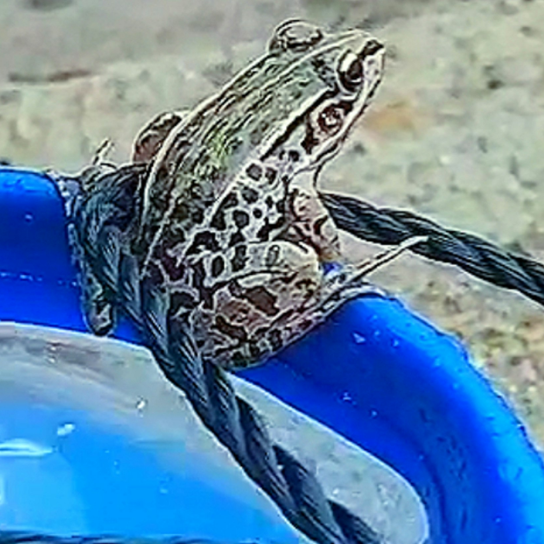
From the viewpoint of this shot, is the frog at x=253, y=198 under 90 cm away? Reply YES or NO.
YES
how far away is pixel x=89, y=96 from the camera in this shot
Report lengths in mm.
986 mm
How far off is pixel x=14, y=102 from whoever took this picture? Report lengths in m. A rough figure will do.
0.98 m
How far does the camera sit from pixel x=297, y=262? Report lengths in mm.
679 mm
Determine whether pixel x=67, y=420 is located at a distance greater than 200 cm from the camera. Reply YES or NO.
NO
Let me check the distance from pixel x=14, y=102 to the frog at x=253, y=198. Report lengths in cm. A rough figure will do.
30 cm
